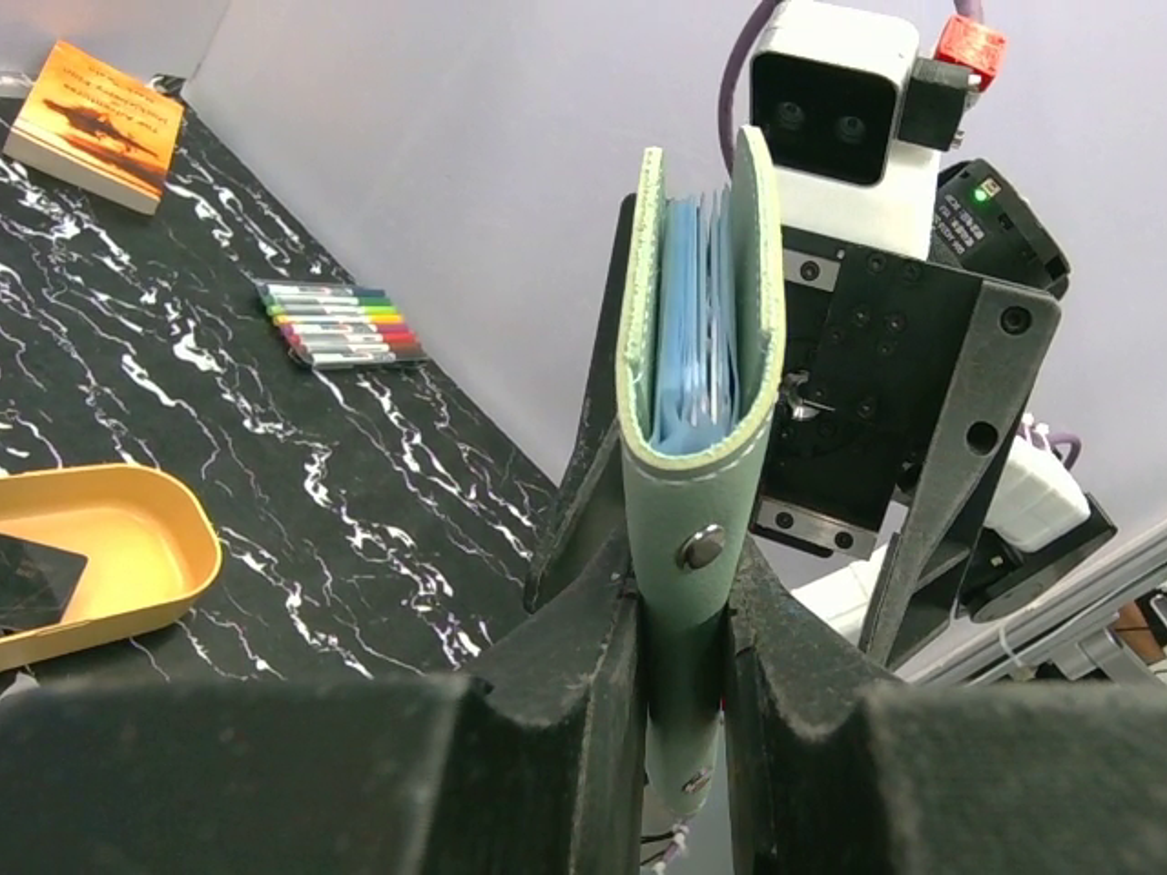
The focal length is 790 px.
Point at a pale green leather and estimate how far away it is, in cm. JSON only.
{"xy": [686, 491], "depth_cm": 8.5}
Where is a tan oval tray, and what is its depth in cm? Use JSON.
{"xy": [106, 511], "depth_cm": 49.3}
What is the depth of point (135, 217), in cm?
68.3
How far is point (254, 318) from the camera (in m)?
0.707
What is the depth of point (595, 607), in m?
0.099
